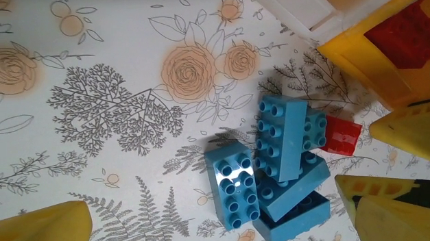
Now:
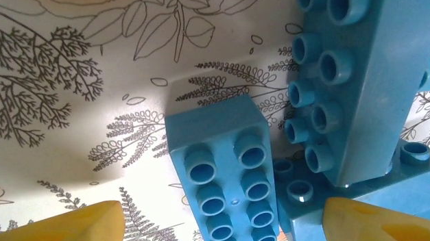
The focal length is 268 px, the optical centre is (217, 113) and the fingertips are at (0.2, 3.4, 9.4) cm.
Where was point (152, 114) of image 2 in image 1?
[197, 147]
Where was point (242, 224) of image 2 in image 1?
[242, 205]
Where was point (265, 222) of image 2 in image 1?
[253, 200]
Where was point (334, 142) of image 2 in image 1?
[276, 162]
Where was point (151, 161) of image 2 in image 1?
[190, 172]
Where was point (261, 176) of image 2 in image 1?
[250, 174]
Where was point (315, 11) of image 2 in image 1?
[266, 112]
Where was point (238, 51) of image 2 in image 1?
[235, 123]
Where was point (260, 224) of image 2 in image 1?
[251, 202]
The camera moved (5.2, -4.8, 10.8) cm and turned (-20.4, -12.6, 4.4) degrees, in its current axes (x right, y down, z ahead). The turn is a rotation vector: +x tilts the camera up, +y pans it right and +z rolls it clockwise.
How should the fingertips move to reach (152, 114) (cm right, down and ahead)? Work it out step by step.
Match in image 1: (197, 147)
Lens distortion: small
Without the rotation = (197, 147) rotated by (20.4, 12.6, -4.4) degrees = (256, 49)
Shift in x = 256 - 152 = 104 px
Pixels from centre = 256 - 217 = 39 px
Depth = (focal length · move right - pixels from centre · move ahead) / shift = (268 · 5.2 - 39 · 10.8) / 104 = (1393.6 - 421.2) / 104 = 972.4 / 104 = 9.3 cm
Right of the camera = (x - centre x) · depth / focal length = (152 - 217) · 9.3 / 268 = -2.3 cm
Down from the camera = (y - centre y) · depth / focal length = (114 - 113) · 9.3 / 268 = 0.0 cm
Offset = (right, down, depth) - fingertips = (-2.3, 0.0, 9.3) - (0.2, 3.4, 9.4) = (-2.5, -3.4, -0.1) cm
Is that point where the fingertips would close? no
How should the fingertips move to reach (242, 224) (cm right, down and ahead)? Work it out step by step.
Match in image 1: (242, 205)
Lens distortion: small
Without the rotation = (242, 205) rotated by (20.4, 12.6, -4.4) degrees = (305, 103)
Shift in y = 103 - 224 = -121 px
Pixels from centre = 103 - 113 = -10 px
Depth = (focal length · move down - pixels from centre · move ahead) / shift = (268 · (-4.8) - (-10) · 10.8) / (-121) = (-1286.4 - (-108)) / (-121) = -1178.4 / (-121) = 9.7 cm
Right of the camera = (x - centre x) · depth / focal length = (242 - 217) · 9.7 / 268 = 0.9 cm
Down from the camera = (y - centre y) · depth / focal length = (224 - 113) · 9.7 / 268 = 4.0 cm
Offset = (right, down, depth) - fingertips = (0.9, 4.0, 9.7) - (0.2, 3.4, 9.4) = (0.7, 0.6, 0.3) cm
Is that point where the fingertips would close? yes
